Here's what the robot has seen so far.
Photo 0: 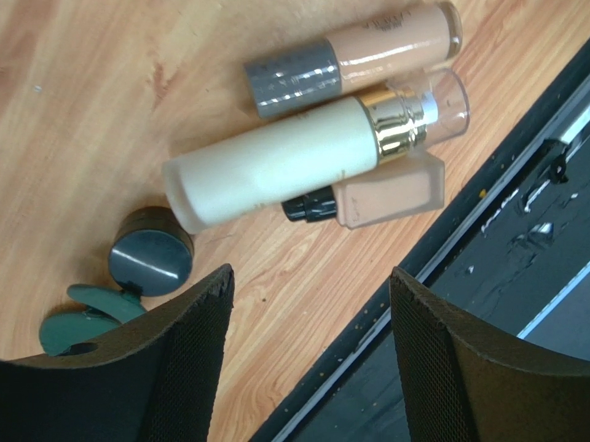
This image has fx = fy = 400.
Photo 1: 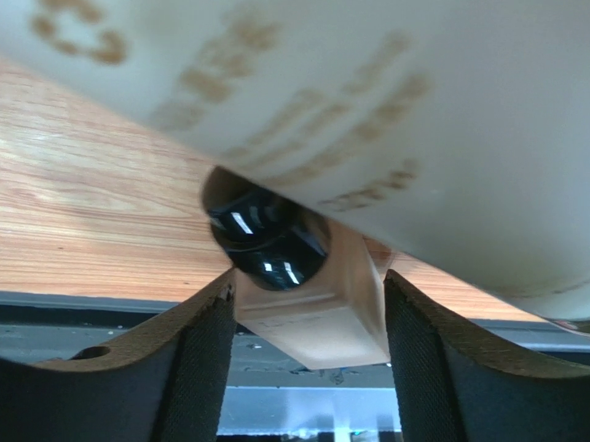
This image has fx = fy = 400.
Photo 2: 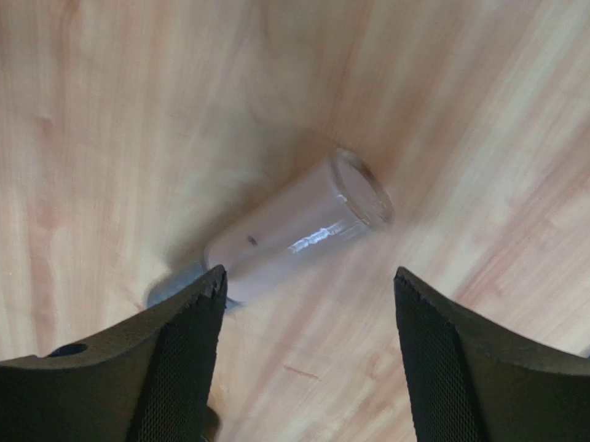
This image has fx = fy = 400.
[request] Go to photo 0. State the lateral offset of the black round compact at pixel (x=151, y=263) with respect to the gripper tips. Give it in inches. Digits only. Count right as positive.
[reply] -3.5
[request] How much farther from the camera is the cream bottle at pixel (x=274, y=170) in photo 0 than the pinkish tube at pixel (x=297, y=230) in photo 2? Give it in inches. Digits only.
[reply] 2.7
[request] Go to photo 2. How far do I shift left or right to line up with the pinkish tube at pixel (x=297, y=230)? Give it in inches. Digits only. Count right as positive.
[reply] -0.2
